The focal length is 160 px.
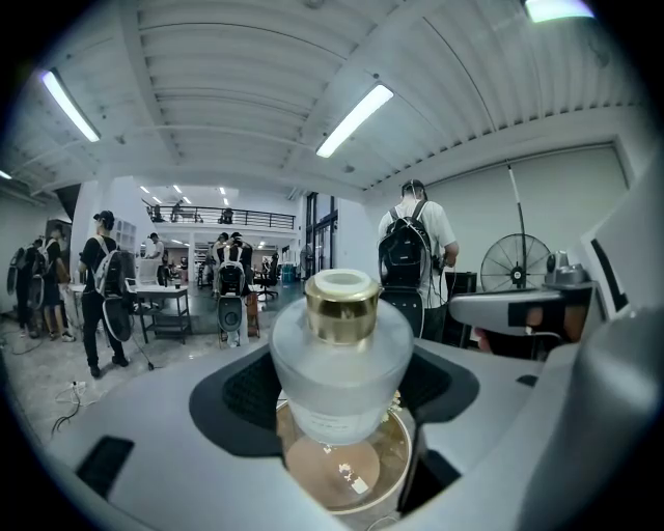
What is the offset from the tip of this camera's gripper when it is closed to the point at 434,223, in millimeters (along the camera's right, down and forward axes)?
(627, -313, 764)

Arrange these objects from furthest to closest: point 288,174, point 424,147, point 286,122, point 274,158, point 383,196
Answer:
point 383,196 > point 288,174 > point 274,158 > point 424,147 > point 286,122

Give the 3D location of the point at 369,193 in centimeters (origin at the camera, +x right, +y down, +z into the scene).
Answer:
(83.1, -164.1, 337.2)

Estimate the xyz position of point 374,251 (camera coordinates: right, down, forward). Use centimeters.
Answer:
(88.9, -28.7, 338.3)

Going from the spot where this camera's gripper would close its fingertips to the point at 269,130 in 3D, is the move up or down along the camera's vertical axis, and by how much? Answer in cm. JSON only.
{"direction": "up", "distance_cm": 180.3}

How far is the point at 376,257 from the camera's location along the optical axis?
131.18 inches

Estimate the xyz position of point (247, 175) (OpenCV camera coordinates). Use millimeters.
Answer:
(-1487, -1533, 2286)

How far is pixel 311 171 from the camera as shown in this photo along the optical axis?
2.684m

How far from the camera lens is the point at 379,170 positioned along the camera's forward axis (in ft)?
8.548

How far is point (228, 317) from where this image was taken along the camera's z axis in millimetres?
1642

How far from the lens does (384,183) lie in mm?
2954

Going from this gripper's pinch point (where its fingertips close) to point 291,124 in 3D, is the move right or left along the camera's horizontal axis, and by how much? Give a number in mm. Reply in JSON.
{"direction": "left", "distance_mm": 544}

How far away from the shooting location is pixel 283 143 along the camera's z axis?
1886 mm

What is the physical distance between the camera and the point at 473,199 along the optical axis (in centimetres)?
176.1

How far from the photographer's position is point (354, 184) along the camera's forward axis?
3.166 m

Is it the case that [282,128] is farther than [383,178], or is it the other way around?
[383,178]

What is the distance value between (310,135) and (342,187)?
1.554 meters

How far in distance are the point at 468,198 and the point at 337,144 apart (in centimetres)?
204.5

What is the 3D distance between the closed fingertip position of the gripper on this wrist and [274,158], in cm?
294.2

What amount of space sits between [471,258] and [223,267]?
129.80 inches

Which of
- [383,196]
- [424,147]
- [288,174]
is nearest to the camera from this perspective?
[424,147]

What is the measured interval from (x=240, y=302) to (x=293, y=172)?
2365mm

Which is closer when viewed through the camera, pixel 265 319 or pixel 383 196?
pixel 265 319

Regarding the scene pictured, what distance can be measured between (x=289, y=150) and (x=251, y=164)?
0.736m

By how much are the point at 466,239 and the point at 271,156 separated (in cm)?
330.6

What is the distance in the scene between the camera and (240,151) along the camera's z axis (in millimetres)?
1903

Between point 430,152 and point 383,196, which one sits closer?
point 430,152
